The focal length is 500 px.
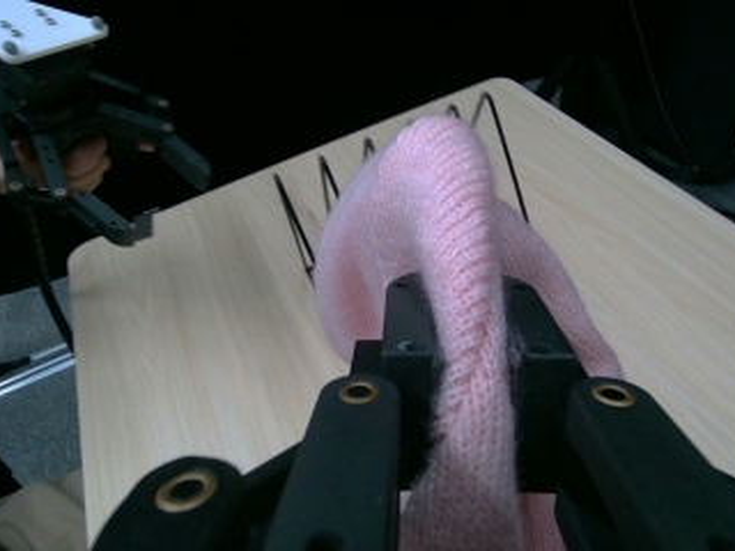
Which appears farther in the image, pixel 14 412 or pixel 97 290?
pixel 14 412

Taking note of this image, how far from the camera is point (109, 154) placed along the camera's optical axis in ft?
1.327

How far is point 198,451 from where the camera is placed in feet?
1.310

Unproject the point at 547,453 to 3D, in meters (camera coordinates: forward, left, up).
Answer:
(0.077, -0.029, -0.028)

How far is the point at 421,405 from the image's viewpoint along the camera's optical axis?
7.7 centimetres

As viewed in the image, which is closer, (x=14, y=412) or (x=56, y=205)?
(x=56, y=205)

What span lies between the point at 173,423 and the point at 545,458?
401 mm

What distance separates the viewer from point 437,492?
0.074 metres

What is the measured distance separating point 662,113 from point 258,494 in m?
1.665

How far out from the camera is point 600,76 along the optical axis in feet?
4.705

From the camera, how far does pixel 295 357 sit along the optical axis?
441mm

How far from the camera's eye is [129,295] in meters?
0.528

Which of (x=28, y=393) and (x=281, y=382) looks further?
(x=28, y=393)

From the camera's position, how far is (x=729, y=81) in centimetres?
118.1

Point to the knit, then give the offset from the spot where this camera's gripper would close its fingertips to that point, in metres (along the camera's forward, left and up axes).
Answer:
(458, 288), offset (-0.032, 0.003, 0.004)

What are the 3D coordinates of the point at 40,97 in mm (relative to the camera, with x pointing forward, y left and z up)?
(331, 206, 113)

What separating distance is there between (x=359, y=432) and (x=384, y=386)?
0.035ft

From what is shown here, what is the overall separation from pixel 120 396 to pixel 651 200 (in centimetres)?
53.5
